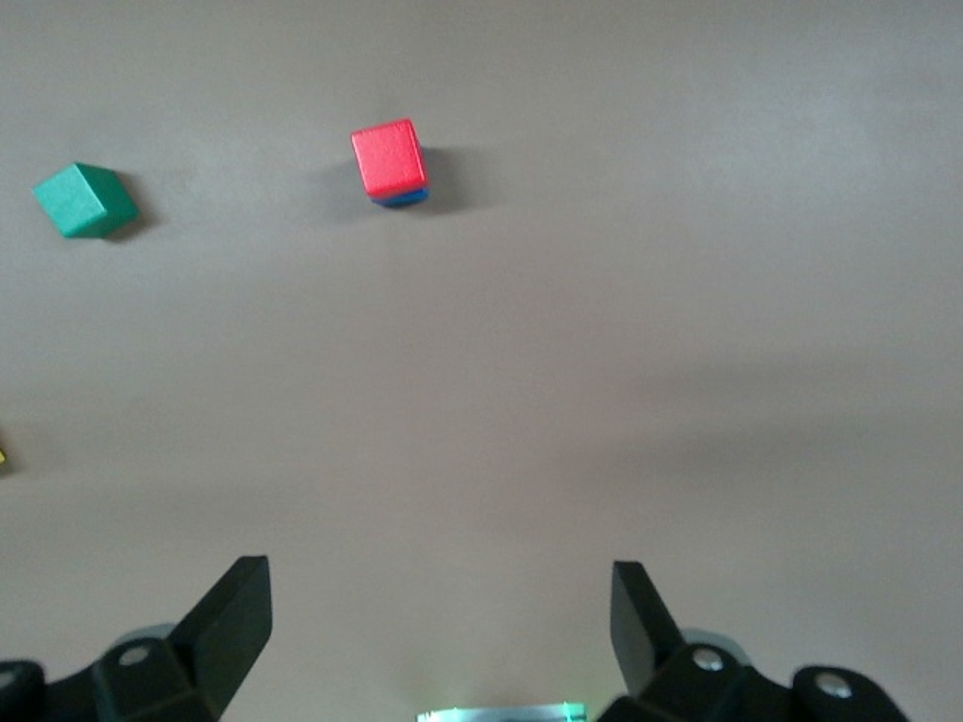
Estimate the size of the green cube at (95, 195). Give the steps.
Actual size ~ 6.8 cm
Edges: (53, 222), (119, 181)
Size in pixels = sqrt((119 - 53)**2 + (222 - 181)**2) = 78 px
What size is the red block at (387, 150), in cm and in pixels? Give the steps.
Actual size ~ 5.4 cm
Edges: (381, 125), (399, 194)
Size in pixels = sqrt((399 - 381)**2 + (194 - 125)**2) = 71 px
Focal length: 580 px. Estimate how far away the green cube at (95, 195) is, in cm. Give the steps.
Depth = focal length * actual size / size in pixels = 580 * 6.8 / 78 = 50.6 cm
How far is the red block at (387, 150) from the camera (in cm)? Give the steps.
Depth = focal length * actual size / size in pixels = 580 * 5.4 / 71 = 44.1 cm
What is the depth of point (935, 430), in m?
0.605
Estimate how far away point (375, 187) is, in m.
0.469
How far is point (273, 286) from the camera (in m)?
0.574
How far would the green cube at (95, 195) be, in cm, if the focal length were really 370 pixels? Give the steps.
Depth = focal length * actual size / size in pixels = 370 * 6.8 / 78 = 32.3 cm
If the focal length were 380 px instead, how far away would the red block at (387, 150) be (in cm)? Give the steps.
Depth = focal length * actual size / size in pixels = 380 * 5.4 / 71 = 28.9 cm
